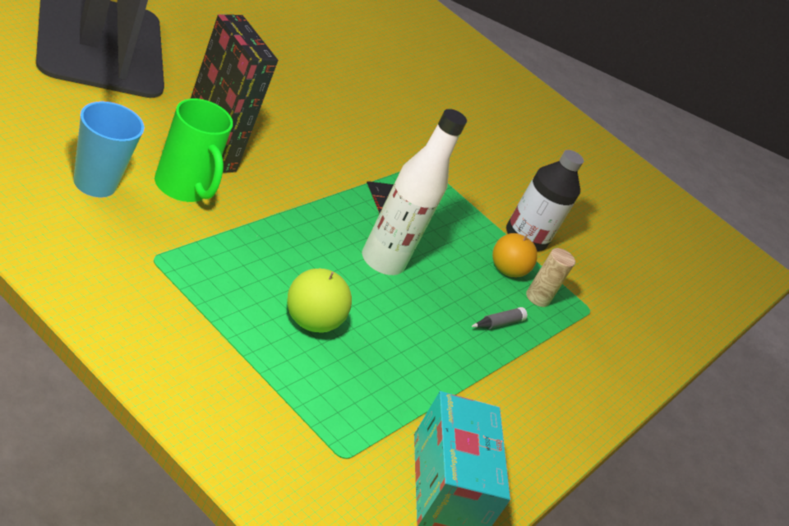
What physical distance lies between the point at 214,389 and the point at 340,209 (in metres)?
0.40

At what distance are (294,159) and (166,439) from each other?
55.1 cm

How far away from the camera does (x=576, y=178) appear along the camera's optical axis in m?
1.56

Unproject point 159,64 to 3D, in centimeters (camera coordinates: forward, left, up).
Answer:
(159.2, 32.9, 27.8)

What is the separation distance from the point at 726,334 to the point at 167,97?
2.831ft

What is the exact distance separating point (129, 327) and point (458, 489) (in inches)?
15.33

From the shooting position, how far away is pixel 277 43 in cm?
178.1

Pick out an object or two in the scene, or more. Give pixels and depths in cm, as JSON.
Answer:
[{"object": "box", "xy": [235, 80], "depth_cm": 139.8}, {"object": "marker", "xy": [502, 318], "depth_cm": 144.4}]

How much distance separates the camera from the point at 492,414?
3.993ft

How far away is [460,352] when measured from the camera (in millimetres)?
1389

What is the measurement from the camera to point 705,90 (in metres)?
4.44

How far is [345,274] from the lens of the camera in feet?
4.64

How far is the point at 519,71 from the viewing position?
203.3 centimetres

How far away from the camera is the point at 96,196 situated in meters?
1.35

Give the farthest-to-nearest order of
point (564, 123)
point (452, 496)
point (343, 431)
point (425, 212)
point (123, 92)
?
point (564, 123) → point (123, 92) → point (425, 212) → point (343, 431) → point (452, 496)

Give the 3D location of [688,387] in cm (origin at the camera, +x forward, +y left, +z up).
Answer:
(313.8, -81.0, -34.3)

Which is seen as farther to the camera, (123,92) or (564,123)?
(564,123)
